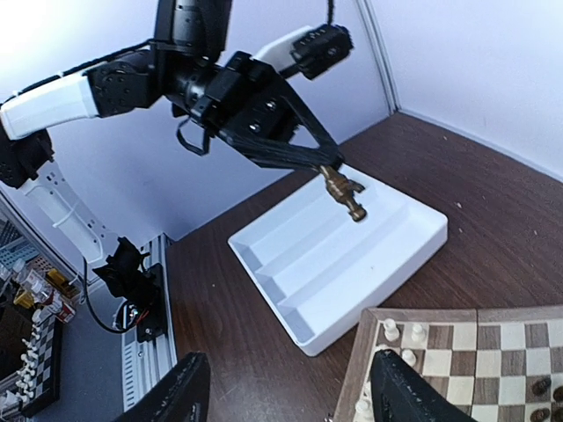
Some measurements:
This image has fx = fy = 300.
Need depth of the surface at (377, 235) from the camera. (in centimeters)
roughly 44 cm
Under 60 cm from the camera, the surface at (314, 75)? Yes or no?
yes
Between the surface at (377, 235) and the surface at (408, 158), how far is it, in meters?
roughly 0.23 m
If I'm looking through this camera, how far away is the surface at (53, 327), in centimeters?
roughly 56 cm
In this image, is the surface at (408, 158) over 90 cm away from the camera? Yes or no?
no
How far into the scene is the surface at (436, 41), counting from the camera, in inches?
roughly 20 in
